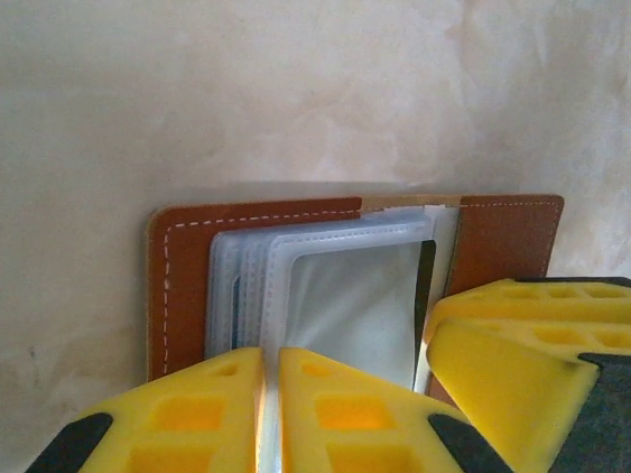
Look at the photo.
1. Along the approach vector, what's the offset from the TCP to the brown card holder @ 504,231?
6.0 centimetres.
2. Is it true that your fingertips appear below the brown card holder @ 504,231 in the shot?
Yes.
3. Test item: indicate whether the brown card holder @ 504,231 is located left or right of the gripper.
Right.
